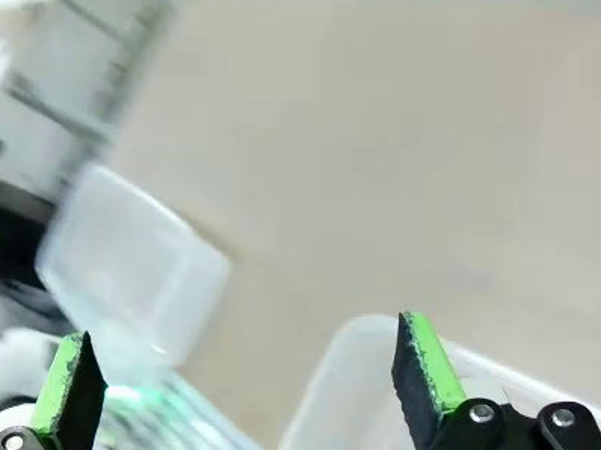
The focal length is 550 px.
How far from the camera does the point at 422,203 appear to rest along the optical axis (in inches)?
23.22

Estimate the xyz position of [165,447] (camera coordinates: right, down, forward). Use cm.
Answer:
(-22.4, 38.7, 87.7)

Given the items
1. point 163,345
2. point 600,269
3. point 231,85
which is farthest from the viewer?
point 231,85

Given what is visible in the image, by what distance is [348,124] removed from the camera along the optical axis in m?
0.69

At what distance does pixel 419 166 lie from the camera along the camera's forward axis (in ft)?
1.99

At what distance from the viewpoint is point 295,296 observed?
64.8 cm

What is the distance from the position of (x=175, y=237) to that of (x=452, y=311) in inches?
17.63

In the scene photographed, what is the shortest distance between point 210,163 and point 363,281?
1.105 feet

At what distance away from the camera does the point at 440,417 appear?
0.11 m

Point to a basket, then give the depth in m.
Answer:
(334, 400), 0.485 m

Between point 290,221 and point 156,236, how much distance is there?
0.26 m

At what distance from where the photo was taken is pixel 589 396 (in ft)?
1.39

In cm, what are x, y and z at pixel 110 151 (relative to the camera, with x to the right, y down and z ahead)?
(-36.5, -14.2, 101.5)

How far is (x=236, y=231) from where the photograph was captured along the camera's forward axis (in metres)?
0.74

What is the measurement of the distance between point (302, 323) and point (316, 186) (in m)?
0.17

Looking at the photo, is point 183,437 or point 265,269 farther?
point 183,437

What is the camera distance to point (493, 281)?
514 millimetres

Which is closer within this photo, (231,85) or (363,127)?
(363,127)
